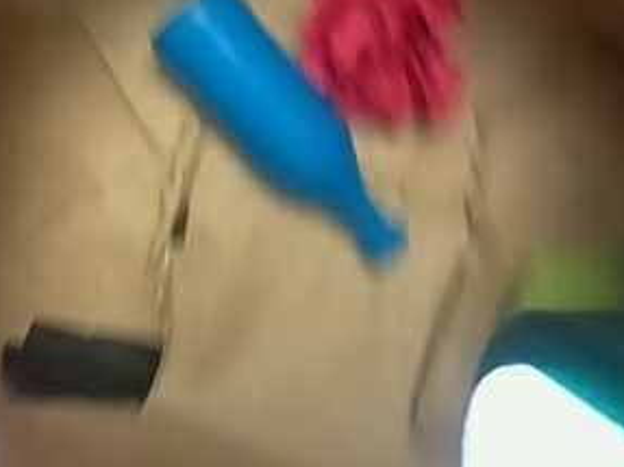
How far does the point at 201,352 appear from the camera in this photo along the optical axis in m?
0.261

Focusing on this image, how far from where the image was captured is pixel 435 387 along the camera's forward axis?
27.0 centimetres

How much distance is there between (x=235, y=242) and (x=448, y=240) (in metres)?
0.076

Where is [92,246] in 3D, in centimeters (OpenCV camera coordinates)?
(-7.8, 0.6, 25.5)

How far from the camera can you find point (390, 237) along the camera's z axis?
26.3cm

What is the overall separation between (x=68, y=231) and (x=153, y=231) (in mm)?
31

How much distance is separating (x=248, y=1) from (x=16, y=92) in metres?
0.094

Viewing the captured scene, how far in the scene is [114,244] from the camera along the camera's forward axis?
256mm

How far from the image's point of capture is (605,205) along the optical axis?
273 mm

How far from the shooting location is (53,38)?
0.251 m

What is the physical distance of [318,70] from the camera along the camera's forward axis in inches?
9.74

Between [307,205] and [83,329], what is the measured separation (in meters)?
0.092

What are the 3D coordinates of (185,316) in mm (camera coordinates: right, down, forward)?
(-45, 30, 260)

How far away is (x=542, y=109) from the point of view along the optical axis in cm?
27.2

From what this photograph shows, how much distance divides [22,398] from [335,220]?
5.07 inches

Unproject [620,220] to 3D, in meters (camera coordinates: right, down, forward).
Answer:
(0.108, -0.005, 0.270)

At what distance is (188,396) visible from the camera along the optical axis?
0.260 metres

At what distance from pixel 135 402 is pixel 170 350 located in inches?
0.87
